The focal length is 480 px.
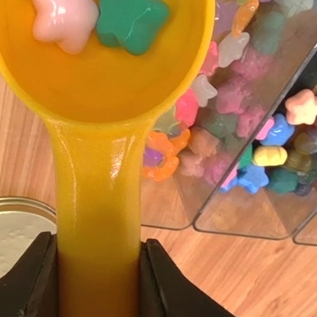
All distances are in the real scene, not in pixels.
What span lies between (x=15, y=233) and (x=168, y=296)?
0.859 ft

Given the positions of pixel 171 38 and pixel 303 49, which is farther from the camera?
pixel 303 49

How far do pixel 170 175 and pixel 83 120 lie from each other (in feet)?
0.698

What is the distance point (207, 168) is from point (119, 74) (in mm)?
185

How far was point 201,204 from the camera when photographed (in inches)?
11.22

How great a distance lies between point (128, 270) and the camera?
0.115m

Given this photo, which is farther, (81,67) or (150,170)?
(150,170)

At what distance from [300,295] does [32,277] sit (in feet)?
1.584

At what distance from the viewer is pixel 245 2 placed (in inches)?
10.02

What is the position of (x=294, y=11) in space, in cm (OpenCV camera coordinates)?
(6.7, -7.4, 25.2)

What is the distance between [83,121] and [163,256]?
3.8cm

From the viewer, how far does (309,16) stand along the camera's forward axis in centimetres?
24.2

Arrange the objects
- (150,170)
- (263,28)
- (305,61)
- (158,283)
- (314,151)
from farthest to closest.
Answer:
(314,151) > (150,170) > (263,28) > (305,61) > (158,283)

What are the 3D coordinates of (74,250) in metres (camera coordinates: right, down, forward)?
(-0.020, 0.022, 0.113)

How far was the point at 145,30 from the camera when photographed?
0.357 feet

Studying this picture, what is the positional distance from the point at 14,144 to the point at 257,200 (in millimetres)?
177

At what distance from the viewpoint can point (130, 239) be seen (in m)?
0.115

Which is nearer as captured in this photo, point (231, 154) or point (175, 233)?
point (231, 154)

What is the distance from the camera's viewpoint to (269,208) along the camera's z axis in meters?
0.347

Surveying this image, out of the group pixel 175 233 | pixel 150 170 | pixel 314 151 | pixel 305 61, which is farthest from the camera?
pixel 175 233

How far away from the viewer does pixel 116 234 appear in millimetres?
113

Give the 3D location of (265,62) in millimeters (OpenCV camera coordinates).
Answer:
(54, -49, 255)

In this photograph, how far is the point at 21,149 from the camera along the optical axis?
11.62 inches
